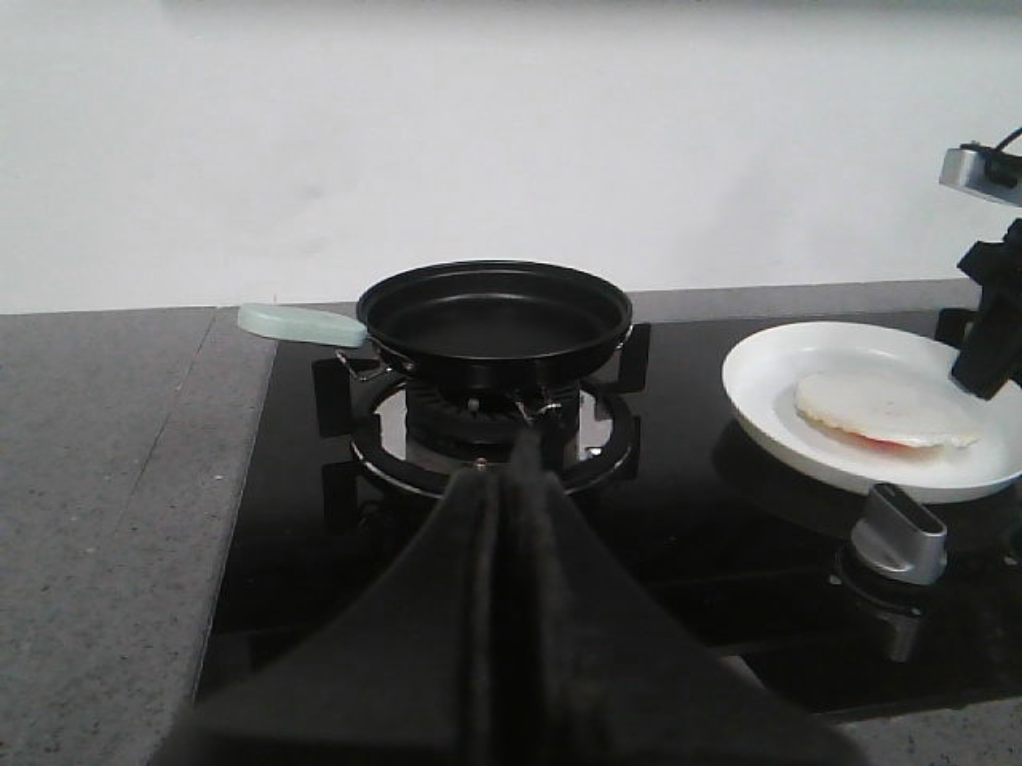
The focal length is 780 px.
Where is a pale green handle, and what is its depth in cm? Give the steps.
Position in the image: (285, 323)
Endpoints: (239, 317), (366, 332)
Apparent span = √((366 - 239)² + (332 - 317)²) = 128 px
Real span ≈ 6.3 cm
Depth = focal length × real span / apparent span = 780 × 6.3 / 128 = 38.4 cm
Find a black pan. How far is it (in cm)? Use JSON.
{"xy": [495, 326], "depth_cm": 52.3}
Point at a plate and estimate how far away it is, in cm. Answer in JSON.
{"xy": [764, 367], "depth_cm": 55.8}
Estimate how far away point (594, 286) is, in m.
0.513
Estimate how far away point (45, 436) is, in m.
0.491
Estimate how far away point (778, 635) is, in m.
0.342
